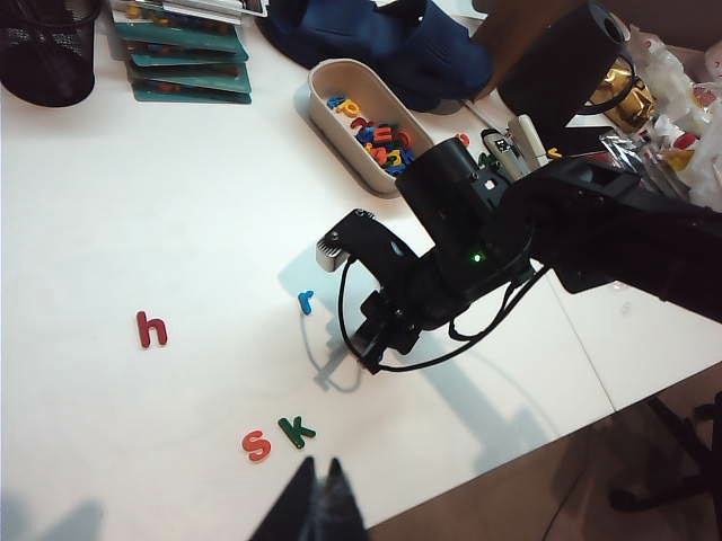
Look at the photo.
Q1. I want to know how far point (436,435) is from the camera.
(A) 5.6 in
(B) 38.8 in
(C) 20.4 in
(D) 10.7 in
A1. (C)

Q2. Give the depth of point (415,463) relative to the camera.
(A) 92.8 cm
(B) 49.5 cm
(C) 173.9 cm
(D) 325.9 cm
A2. (B)

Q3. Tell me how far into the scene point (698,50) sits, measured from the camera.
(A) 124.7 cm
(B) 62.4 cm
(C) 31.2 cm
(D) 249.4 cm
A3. (A)

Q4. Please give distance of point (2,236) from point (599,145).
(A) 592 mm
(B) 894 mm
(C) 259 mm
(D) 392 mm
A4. (B)

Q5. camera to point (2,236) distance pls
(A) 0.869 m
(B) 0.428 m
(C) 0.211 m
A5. (B)

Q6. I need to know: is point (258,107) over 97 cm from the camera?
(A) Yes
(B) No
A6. (B)

